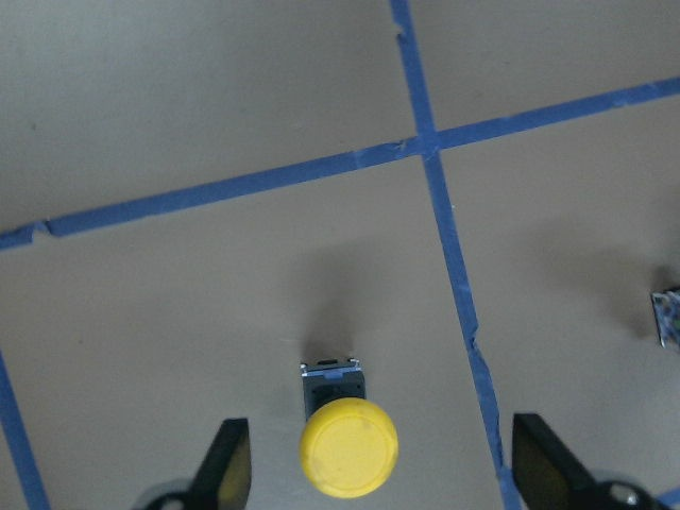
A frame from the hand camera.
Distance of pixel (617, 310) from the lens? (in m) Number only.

0.306

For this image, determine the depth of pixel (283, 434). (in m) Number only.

0.291

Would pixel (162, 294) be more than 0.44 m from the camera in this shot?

no

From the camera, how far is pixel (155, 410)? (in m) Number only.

0.283

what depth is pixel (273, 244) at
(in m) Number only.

0.284

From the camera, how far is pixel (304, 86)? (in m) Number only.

0.284

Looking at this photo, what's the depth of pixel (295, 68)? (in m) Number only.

0.283

